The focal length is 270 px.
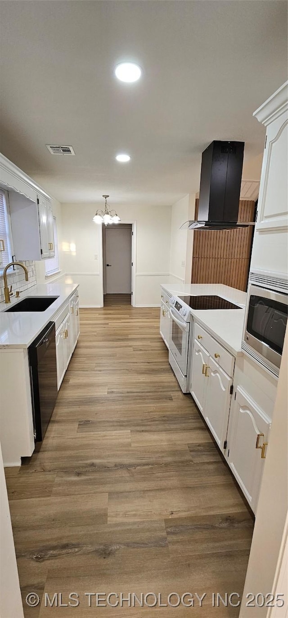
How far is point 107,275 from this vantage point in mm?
8609

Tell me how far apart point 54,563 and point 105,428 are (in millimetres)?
1049

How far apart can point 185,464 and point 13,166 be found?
8.98ft

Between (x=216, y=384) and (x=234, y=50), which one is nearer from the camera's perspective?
(x=234, y=50)

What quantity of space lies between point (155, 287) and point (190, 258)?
1.68 metres

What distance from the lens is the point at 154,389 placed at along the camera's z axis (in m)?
3.03

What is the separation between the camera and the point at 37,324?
7.27 feet

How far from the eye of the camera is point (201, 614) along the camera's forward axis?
1.22 m

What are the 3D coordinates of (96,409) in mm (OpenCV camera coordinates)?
(-456, 973, 2664)

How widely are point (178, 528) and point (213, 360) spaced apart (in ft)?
3.50

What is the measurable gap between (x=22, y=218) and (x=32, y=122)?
115 centimetres

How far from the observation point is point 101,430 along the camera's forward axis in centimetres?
238

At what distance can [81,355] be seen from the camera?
391 cm

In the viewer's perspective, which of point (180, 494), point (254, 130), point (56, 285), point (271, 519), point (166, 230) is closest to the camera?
point (271, 519)

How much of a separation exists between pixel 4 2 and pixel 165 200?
15.8 feet

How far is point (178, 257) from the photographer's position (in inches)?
232

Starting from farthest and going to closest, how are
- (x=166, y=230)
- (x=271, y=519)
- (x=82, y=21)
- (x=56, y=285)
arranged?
(x=166, y=230) → (x=56, y=285) → (x=82, y=21) → (x=271, y=519)

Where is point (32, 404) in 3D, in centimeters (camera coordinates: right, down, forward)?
(-82, 70, 201)

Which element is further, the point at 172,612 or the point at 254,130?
the point at 254,130

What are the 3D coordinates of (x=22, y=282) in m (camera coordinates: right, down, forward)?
(-1.53, -0.33, 3.45)

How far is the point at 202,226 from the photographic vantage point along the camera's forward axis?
2.90 metres

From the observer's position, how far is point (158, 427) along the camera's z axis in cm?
242

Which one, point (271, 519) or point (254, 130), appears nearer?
point (271, 519)
